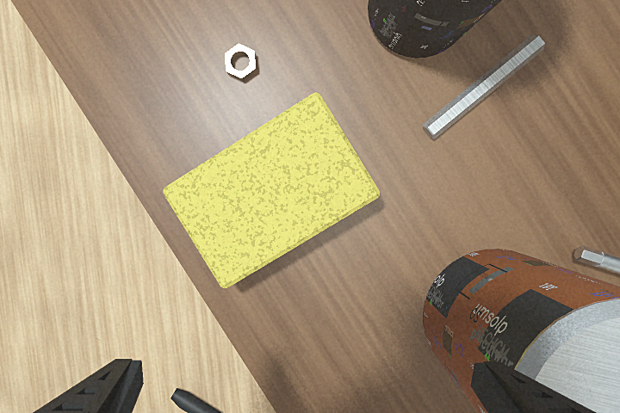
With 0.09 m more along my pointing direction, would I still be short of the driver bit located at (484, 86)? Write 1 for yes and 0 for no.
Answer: 1
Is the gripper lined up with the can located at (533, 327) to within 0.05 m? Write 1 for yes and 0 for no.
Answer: 0
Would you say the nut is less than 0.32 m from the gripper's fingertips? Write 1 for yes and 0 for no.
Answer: 1
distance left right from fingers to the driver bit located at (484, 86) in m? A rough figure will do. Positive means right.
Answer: 0.10
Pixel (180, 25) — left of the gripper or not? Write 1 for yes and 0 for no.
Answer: 1
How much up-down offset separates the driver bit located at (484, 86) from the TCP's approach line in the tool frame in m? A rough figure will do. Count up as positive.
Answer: 0.06
